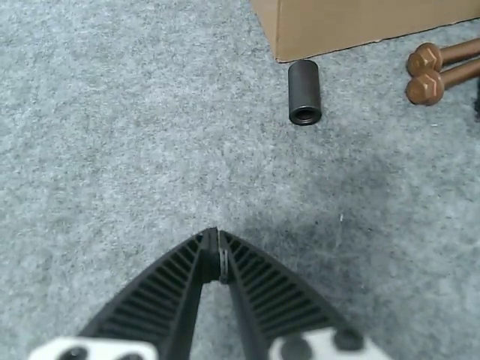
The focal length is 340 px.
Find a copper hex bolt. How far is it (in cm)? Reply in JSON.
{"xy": [425, 89], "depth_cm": 18.8}
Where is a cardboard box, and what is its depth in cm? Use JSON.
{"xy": [302, 29], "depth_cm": 20.0}
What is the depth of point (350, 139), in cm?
19.2
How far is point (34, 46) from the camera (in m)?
0.244
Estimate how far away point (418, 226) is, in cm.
16.8
